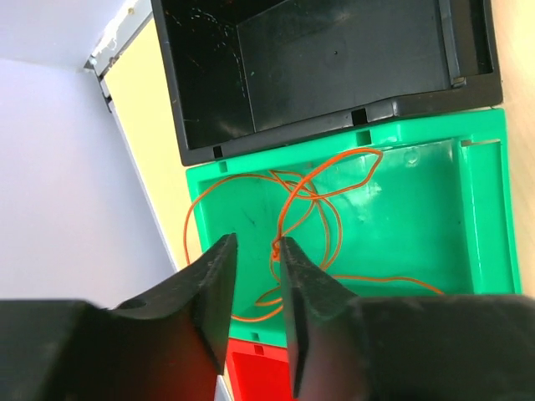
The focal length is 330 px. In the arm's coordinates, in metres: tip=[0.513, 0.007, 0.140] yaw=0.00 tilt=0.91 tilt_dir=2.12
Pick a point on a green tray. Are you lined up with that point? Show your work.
Green tray: at (430, 220)
Where the gripper would land if lowered straight down: (348, 207)
Error right in the picture ≈ 0.055 m
Error up in the picture ≈ -0.005 m
Picture right, in the arm's axes = (cos(yaw), sin(yaw)) = (cos(0.00), sin(0.00)) = (1.000, 0.000)
Picture up, in the arm's axes = (-sin(yaw), cos(yaw)) = (0.000, 1.000)
Move = error right * picture right + error up * picture up = 0.055 * (1.000, 0.000) + (-0.005) * (0.000, 1.000) = (0.055, -0.005) m
New position = tip + move = (0.513, 0.007) + (0.055, -0.005) = (0.568, 0.002) m
Distance to move = sqrt(0.055^2 + (-0.005)^2) = 0.055 m
Lined up (within 0.02 m)? 0.055 >= 0.02, so no
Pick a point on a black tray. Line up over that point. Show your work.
Black tray: at (266, 74)
Where the gripper would land if lowered straight down: (348, 207)
Error right in the picture ≈ -0.067 m
Error up in the picture ≈ 0.102 m
Picture right, in the arm's axes = (cos(yaw), sin(yaw)) = (cos(0.00), sin(0.00)) = (1.000, 0.000)
Picture up, in the arm's axes = (-sin(yaw), cos(yaw)) = (0.000, 1.000)
Move = error right * picture right + error up * picture up = -0.067 * (1.000, 0.000) + 0.102 * (0.000, 1.000) = (-0.067, 0.102) m
New position = tip + move = (0.513, 0.007) + (-0.067, 0.102) = (0.446, 0.109) m
Distance to move = sqrt((-0.067)^2 + 0.102^2) = 0.122 m
Lined up to begin with (within 0.02 m)? 0.122 >= 0.02, so no
